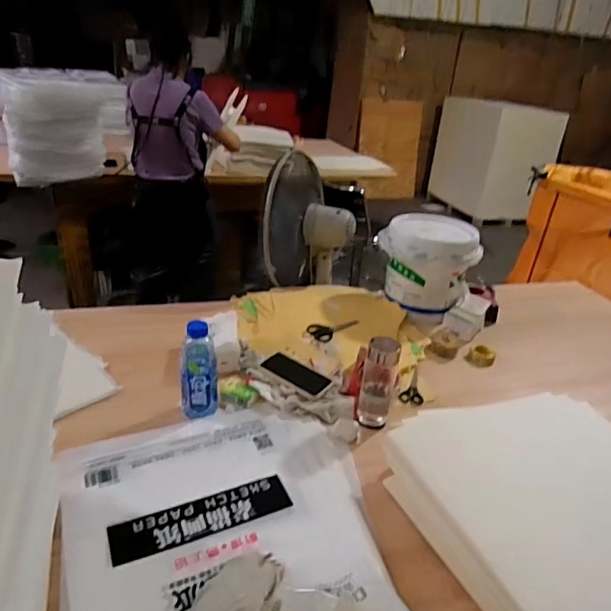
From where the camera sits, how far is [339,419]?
0.97 meters

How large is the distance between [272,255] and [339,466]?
0.78 m

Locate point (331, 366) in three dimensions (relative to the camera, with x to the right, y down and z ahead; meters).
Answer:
(0.058, 0.137, 1.098)

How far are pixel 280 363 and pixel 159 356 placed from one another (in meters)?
0.29

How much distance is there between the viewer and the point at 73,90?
2146mm

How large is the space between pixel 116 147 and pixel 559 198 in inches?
79.40

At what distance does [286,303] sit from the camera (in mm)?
1338

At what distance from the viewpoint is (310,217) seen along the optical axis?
4.677 feet

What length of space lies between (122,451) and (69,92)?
1887mm

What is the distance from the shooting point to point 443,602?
0.66 metres

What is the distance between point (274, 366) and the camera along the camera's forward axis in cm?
108.7

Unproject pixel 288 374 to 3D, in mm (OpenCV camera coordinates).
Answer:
(-37, 149, 1059)

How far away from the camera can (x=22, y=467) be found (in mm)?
443

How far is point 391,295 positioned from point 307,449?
61.2 cm

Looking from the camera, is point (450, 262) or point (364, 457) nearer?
point (364, 457)

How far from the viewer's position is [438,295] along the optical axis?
1328 mm

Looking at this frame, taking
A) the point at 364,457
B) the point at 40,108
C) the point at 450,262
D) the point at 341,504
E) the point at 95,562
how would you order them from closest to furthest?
the point at 95,562 → the point at 341,504 → the point at 364,457 → the point at 450,262 → the point at 40,108

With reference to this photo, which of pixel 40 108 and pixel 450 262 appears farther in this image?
pixel 40 108

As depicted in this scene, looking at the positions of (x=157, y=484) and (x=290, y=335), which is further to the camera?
(x=290, y=335)

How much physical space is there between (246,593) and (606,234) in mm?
2080

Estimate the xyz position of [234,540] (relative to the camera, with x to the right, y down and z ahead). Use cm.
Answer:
(-10.5, 34.9, 73.3)

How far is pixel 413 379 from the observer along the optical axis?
3.790 feet

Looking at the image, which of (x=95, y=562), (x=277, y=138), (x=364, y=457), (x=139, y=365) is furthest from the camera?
(x=277, y=138)
